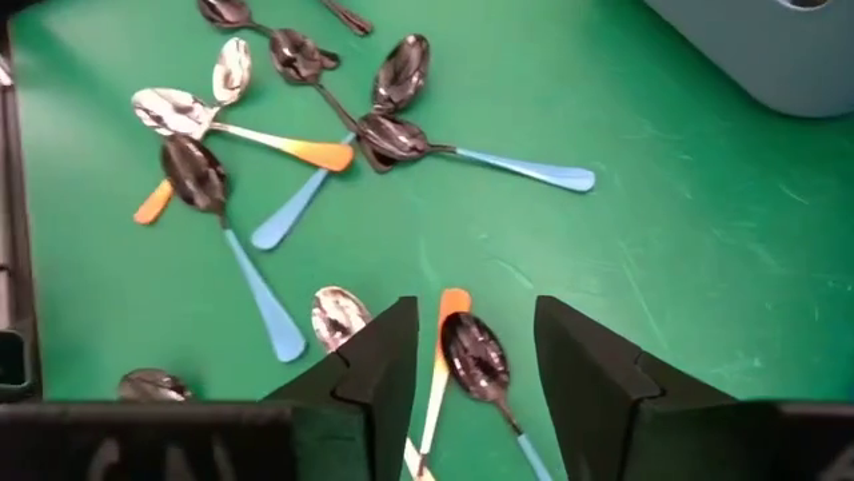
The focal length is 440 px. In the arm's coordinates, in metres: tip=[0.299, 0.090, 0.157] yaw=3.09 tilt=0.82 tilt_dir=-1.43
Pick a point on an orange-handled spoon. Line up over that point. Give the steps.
Orange-handled spoon: at (455, 301)
Spot straight below the gripper: (504, 390)
Error right in the picture ~ -0.027 m
Error up in the picture ~ 0.054 m
Picture right, in the arm's axes = (cos(yaw), sin(yaw)) = (cos(3.09), sin(3.09)) = (-0.999, 0.052)
Picture up, in the arm's axes = (-sin(yaw), cos(yaw)) = (-0.052, -0.999)
Move = error right * picture right + error up * picture up = -0.027 * (-0.999, 0.052) + 0.054 * (-0.052, -0.999) = (0.024, -0.055) m
Goal = tip + move = (0.299, 0.090) + (0.024, -0.055) = (0.323, 0.035) m
Length of the move = sqrt(0.024**2 + (-0.055)**2) = 0.060 m
Lined up already (within 0.02 m)? 0.060 >= 0.02, so no
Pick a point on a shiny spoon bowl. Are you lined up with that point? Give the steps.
Shiny spoon bowl: at (478, 358)
Spot straight below the gripper: (504, 390)
Error right in the picture ~ -0.013 m
Error up in the picture ~ 0.016 m
Picture right, in the arm's axes = (cos(yaw), sin(yaw)) = (cos(3.09), sin(3.09)) = (-0.999, 0.052)
Picture up, in the arm's axes = (-sin(yaw), cos(yaw)) = (-0.052, -0.999)
Move = error right * picture right + error up * picture up = -0.013 * (-0.999, 0.052) + 0.016 * (-0.052, -0.999) = (0.012, -0.017) m
Goal = tip + move = (0.299, 0.090) + (0.012, -0.017) = (0.311, 0.073) m
Length of the move = sqrt(0.012**2 + (-0.017)**2) = 0.021 m
Lined up (within 0.02 m)? 0.021 >= 0.02, so no
